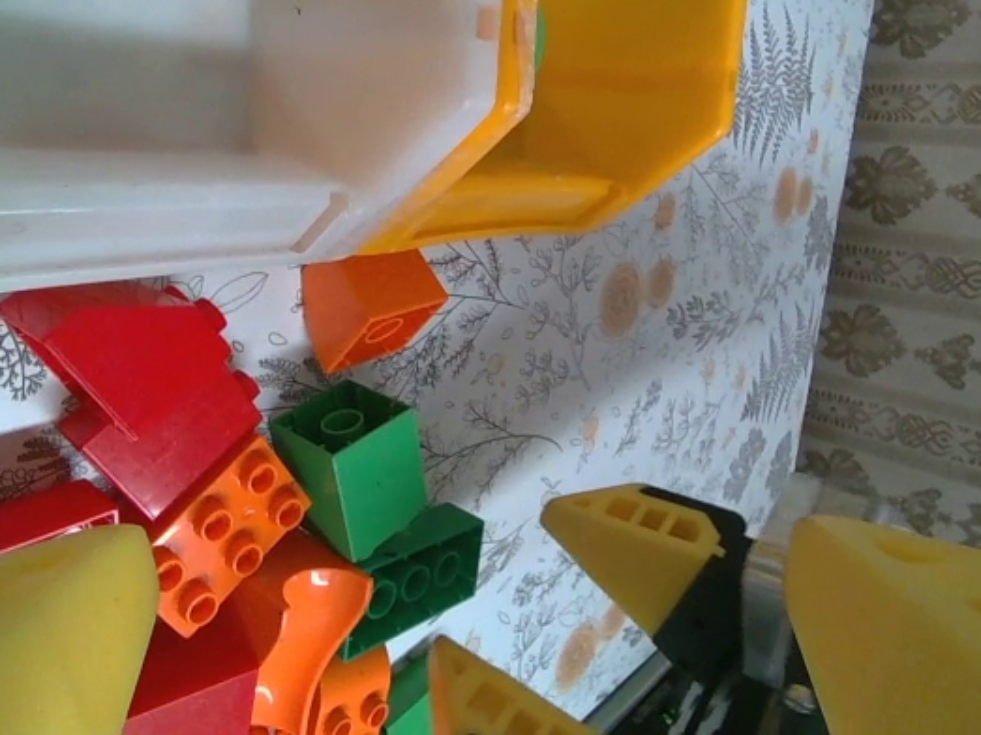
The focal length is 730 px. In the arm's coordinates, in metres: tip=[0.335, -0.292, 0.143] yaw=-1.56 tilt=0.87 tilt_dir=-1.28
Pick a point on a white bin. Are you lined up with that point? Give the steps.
White bin: pixel (143, 55)
Spot straight below the gripper: (134, 382)
Gap right in the picture ≈ 0.023 m
Gap up in the picture ≈ 0.070 m
Picture right, in the arm's axes = (cos(yaw), sin(yaw)) = (cos(-1.56), sin(-1.56)) = (0.011, -1.000)
Picture up, in the arm's axes = (-sin(yaw), cos(yaw)) = (1.000, 0.011)
Move = gap right * picture right + gap up * picture up = 0.023 * (0.011, -1.000) + 0.070 * (1.000, 0.011) = (0.070, -0.022) m
Target = tip + move = (0.335, -0.292) + (0.070, -0.022) = (0.405, -0.314) m
Length of the move = sqrt(0.070^2 + (-0.022)^2) = 0.073 m
Lined up (within 0.02 m)? 0.073 >= 0.02, so no
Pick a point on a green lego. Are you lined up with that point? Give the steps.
Green lego: pixel (347, 443)
Spot straight below the gripper: (134, 382)
Gap right in the picture ≈ 0.064 m
Gap up in the picture ≈ -0.041 m
Picture right, in the arm's axes = (cos(yaw), sin(yaw)) = (cos(-1.56), sin(-1.56)) = (0.011, -1.000)
Picture up, in the arm's axes = (-sin(yaw), cos(yaw)) = (1.000, 0.011)
Move = gap right * picture right + gap up * picture up = 0.064 * (0.011, -1.000) + (-0.041) * (1.000, 0.011) = (-0.040, -0.064) m
Target = tip + move = (0.335, -0.292) + (-0.040, -0.064) = (0.295, -0.356) m
Length of the move = sqrt((-0.040)^2 + (-0.064)^2) = 0.075 m
Lined up (within 0.02 m)? 0.075 >= 0.02, so no
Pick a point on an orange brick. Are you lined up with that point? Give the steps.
Orange brick: pixel (218, 533)
Spot straight below the gripper: (134, 382)
Gap right in the picture ≈ 0.020 m
Gap up in the picture ≈ -0.051 m
Picture right, in the arm's axes = (cos(yaw), sin(yaw)) = (cos(-1.56), sin(-1.56)) = (0.011, -1.000)
Picture up, in the arm's axes = (-sin(yaw), cos(yaw)) = (1.000, 0.011)
Move = gap right * picture right + gap up * picture up = 0.020 * (0.011, -1.000) + (-0.051) * (1.000, 0.011) = (-0.051, -0.021) m
Target = tip + move = (0.335, -0.292) + (-0.051, -0.021) = (0.284, -0.313) m
Length of the move = sqrt((-0.051)^2 + (-0.021)^2) = 0.055 m
Lined up (within 0.02 m)? 0.055 >= 0.02, so no
